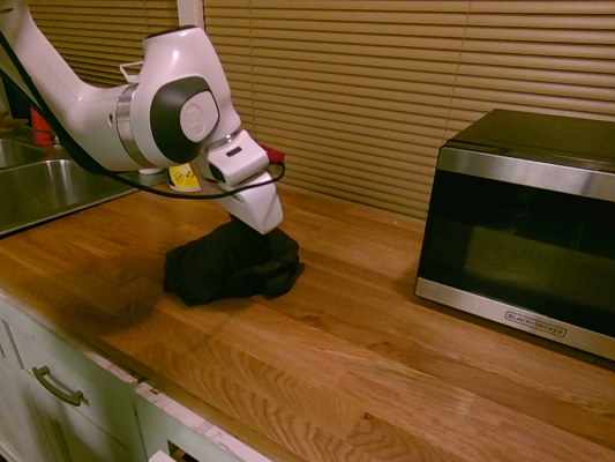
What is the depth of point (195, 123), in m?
0.49
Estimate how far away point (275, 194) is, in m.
0.58
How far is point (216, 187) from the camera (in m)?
0.67
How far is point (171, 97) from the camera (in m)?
0.47
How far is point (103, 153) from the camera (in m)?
0.51
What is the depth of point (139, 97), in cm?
46.8
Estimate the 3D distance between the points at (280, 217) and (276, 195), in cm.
3.0
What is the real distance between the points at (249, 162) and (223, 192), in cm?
10.1
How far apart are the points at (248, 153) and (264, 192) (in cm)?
5.2
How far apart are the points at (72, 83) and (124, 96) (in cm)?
7.3
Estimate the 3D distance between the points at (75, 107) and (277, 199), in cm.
25.3
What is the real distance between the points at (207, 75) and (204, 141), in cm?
8.5
